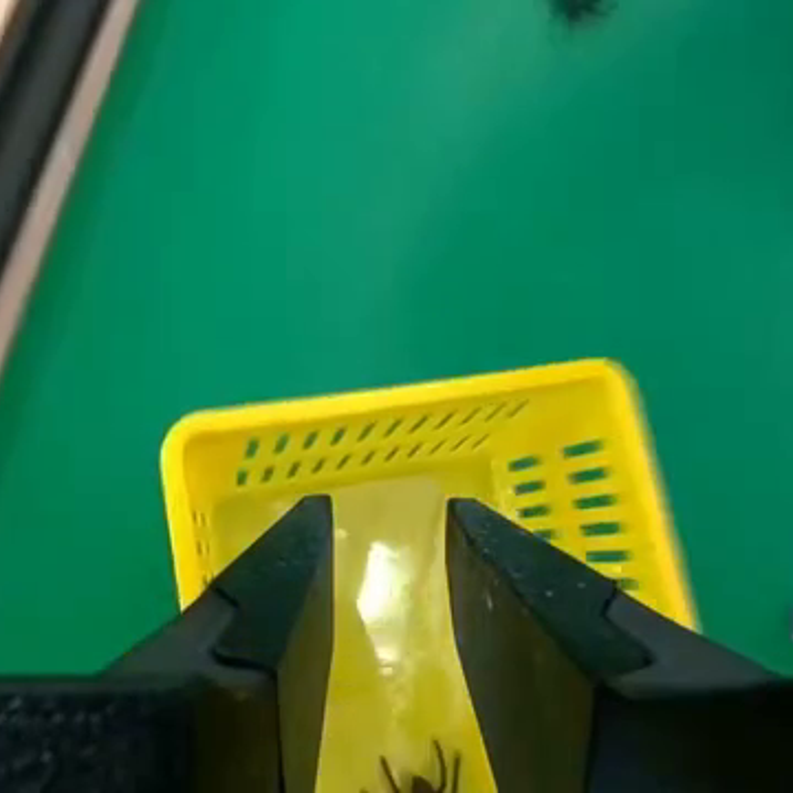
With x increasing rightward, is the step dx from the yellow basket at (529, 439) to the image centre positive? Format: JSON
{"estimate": "no"}
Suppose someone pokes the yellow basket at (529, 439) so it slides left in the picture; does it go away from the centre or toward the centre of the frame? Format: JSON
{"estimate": "toward the centre"}
